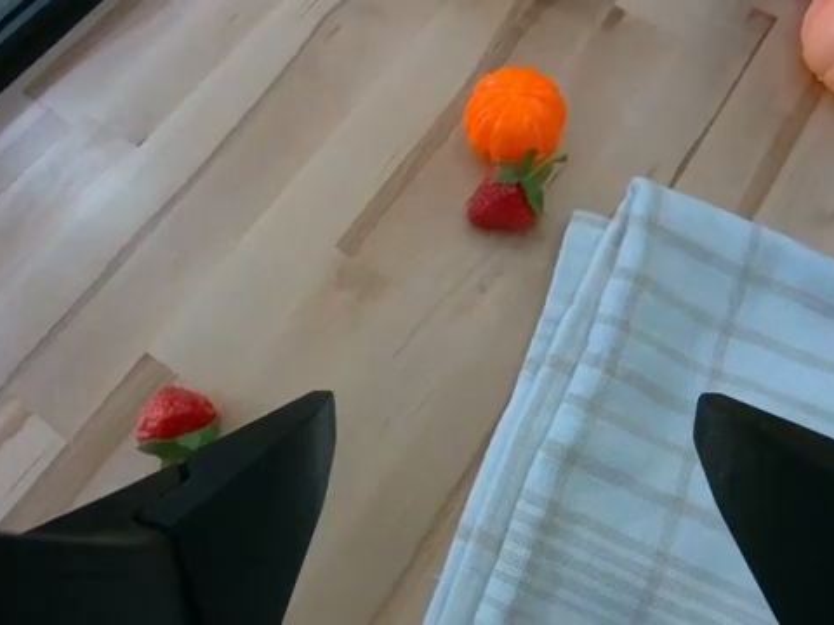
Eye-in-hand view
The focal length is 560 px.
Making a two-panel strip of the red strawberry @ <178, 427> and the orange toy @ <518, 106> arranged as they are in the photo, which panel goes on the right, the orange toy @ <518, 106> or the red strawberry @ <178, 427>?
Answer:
The orange toy.
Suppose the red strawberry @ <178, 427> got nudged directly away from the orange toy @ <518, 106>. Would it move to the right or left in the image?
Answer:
Left.
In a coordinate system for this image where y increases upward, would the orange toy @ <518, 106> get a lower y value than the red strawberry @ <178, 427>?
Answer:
No.
